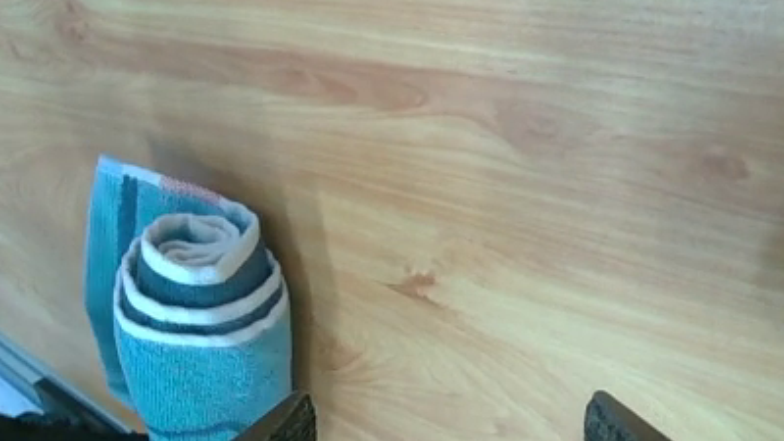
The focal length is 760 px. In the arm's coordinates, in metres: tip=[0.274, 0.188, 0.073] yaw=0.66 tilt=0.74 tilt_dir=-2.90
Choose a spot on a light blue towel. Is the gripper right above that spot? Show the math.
Light blue towel: pixel (185, 293)
Where the gripper would land: (608, 285)
Error right in the image: about -0.128 m
Error up in the image: about -0.035 m
Image right, in the arm's axes = (cos(yaw), sin(yaw)) = (cos(0.66), sin(0.66)) = (0.790, 0.613)
Image up, in the arm's axes = (-sin(yaw), cos(yaw)) = (-0.613, 0.790)
Move = error right * image right + error up * image up = -0.128 * (0.790, 0.613) + (-0.035) * (-0.613, 0.790) = (-0.080, -0.106) m
Target = tip + move = (0.274, 0.188) + (-0.080, -0.106) = (0.194, 0.082) m
Length of the move = sqrt((-0.080)^2 + (-0.106)^2) = 0.133 m
Lined up (within 0.02 m)? 0.133 >= 0.02, so no
